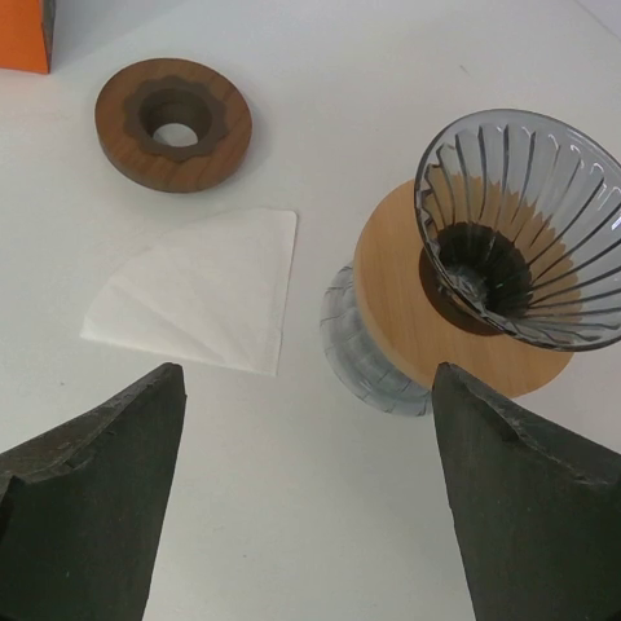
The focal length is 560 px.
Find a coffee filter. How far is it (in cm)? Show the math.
Position in the image: (203, 293)
Endpoints: (120, 267), (286, 294)
Span in the image = √((286 - 120)² + (294 - 267)²) = 168 px
True span ≈ 10.5 cm
Depth = focal length × true span / span in the image = 560 × 10.5 / 168 = 35.0 cm
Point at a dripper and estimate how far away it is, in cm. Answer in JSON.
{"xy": [538, 227], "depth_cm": 27.3}
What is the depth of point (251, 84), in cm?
41.8
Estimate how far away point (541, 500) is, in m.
0.080
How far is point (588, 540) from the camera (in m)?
0.067
